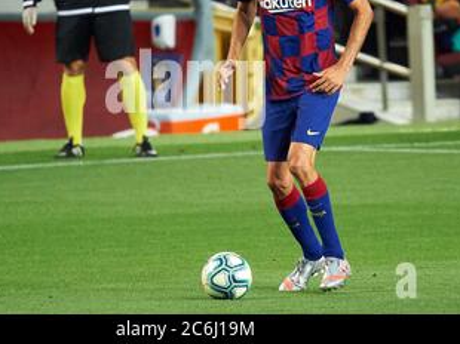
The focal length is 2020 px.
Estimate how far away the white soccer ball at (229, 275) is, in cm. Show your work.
Endpoints: (200, 275), (252, 275)
Physical span ≈ 24.0 cm
Span in the image = 252 - 200 = 52 px
Distance = focal length * physical span / span in the image = 2020 * 24.0 / 52 = 932.3 cm
